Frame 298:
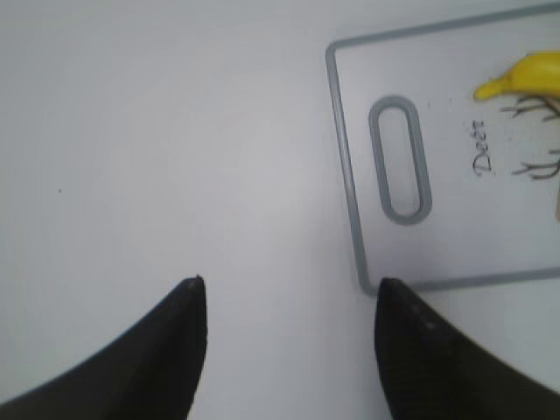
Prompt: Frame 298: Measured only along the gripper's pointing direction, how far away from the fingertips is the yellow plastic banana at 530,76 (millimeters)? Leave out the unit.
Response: 235

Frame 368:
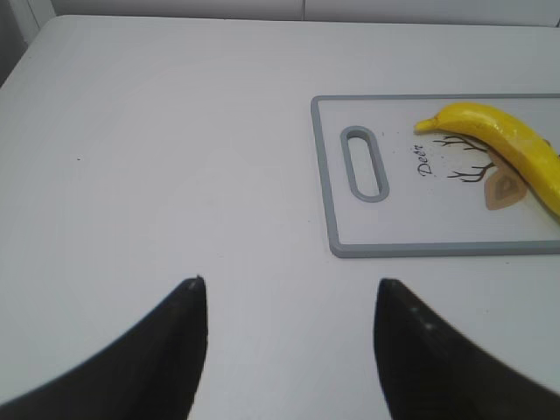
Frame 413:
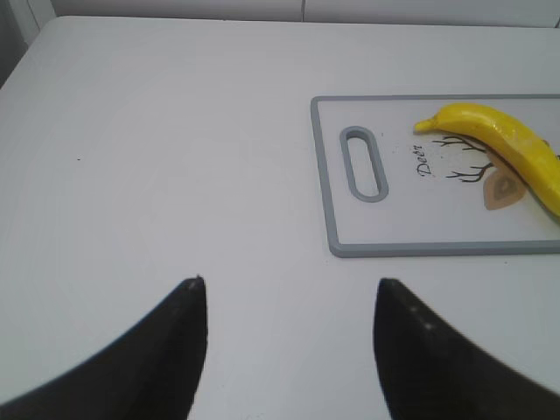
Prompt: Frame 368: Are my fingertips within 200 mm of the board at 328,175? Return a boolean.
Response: False

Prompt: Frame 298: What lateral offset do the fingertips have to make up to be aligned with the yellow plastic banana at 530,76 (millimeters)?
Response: right: 182

